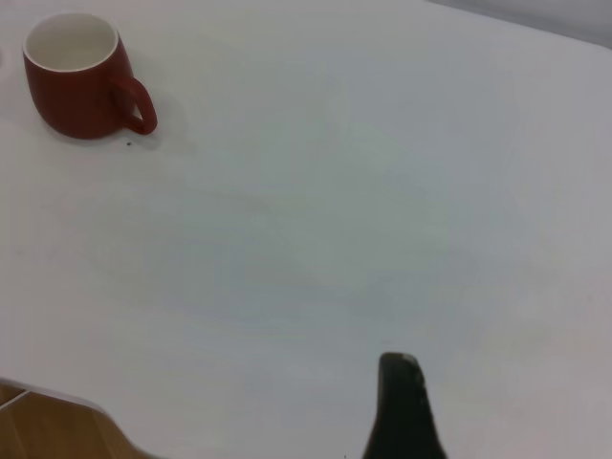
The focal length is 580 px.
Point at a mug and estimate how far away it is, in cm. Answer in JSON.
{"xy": [86, 93], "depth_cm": 51.5}
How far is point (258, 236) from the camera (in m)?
0.531
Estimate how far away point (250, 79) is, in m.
0.629
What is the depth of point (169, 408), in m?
0.447
